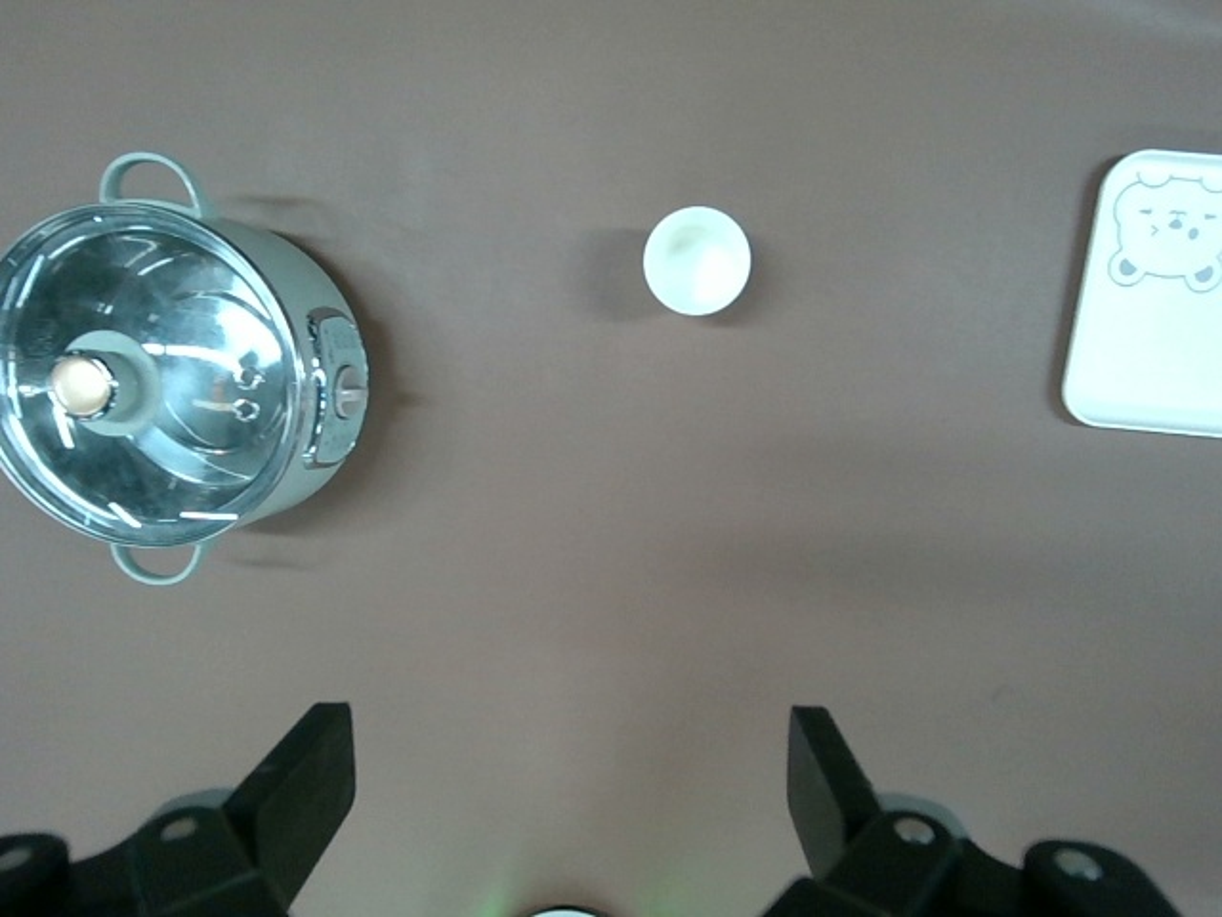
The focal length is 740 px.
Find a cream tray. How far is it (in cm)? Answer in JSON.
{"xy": [1125, 373], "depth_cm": 61.0}
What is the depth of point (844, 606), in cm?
66.3
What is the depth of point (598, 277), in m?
0.624
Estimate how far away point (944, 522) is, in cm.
64.7
